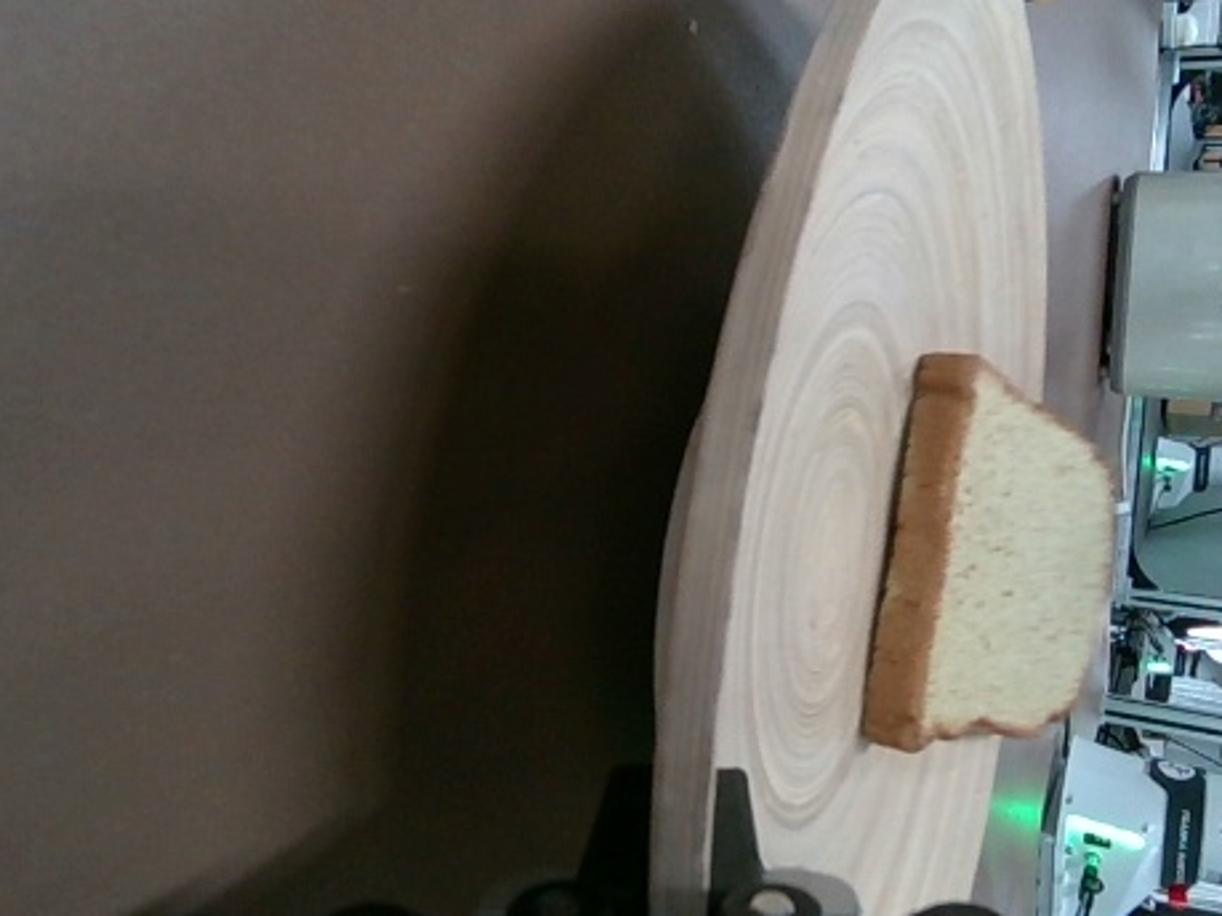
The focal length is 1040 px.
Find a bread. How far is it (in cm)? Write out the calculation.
Location: (994, 605)
Edges: (974, 731), (1027, 400)
Size in pixels = sqrt((1027 - 974)**2 + (731 - 400)**2) = 335 px
Real size ~ 10.6 cm
Depth = focal length * real size / size in pixels = 1040 * 10.6 / 335 = 32.9 cm
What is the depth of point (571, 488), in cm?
19.2
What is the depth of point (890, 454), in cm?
28.7
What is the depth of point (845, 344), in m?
0.244
